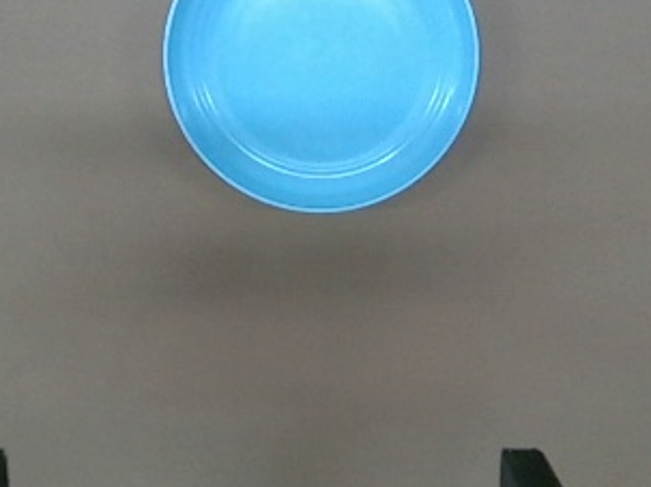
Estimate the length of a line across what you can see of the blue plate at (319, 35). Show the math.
Real size ≈ 19.6 cm
Opposite edges: (164, 55), (478, 55)
Size in pixels = 478 − 164 = 314 px
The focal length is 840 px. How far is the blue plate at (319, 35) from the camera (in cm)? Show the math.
Depth = focal length × real size ÷ size in pixels = 840 × 19.6 ÷ 314 = 52.4 cm
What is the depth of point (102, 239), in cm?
57.4
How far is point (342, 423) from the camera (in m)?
0.610
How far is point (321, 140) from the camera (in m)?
0.549
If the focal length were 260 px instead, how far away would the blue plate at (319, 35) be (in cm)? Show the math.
Depth = focal length × real size ÷ size in pixels = 260 × 19.6 ÷ 314 = 16.2 cm
